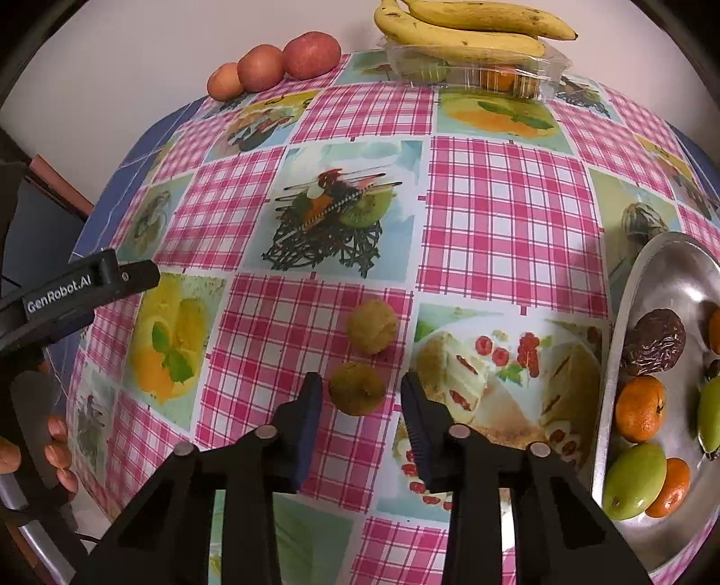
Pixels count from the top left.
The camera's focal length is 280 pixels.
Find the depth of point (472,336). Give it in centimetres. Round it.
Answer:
13 cm
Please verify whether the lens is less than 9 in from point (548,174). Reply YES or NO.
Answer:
YES
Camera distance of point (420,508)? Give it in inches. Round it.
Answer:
4 in
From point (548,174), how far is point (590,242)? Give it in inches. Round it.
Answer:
2 in
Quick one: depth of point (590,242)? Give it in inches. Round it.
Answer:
5 in
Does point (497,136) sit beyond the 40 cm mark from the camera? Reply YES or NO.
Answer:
NO
